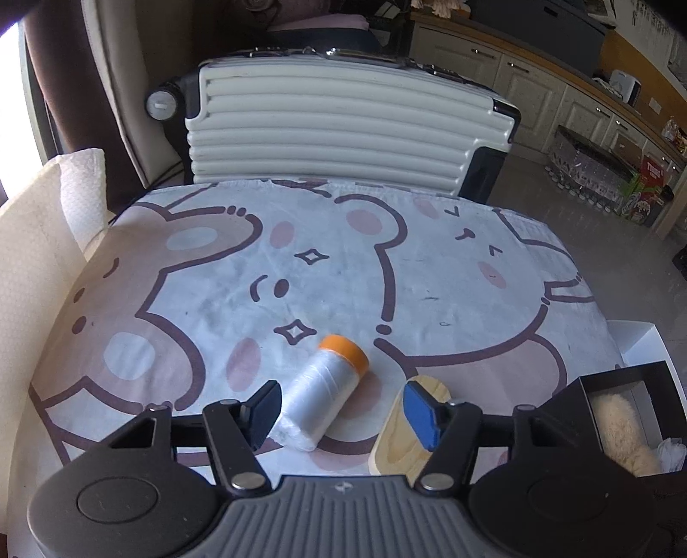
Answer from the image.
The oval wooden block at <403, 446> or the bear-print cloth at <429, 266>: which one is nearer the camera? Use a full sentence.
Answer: Between the oval wooden block at <403, 446> and the bear-print cloth at <429, 266>, the one more in the foreground is the oval wooden block.
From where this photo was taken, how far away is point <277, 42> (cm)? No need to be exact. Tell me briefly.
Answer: The depth of point <277, 42> is 43 cm.
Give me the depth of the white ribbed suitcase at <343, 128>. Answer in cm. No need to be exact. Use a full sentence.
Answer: The camera sees the white ribbed suitcase at <343, 128> at a depth of 38 cm.
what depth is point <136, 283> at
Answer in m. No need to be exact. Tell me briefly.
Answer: The camera sees point <136, 283> at a depth of 0.31 m.
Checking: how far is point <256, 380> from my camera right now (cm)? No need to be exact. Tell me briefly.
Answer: The camera is separated from point <256, 380> by 26 cm.
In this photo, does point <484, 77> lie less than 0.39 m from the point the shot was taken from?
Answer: No.
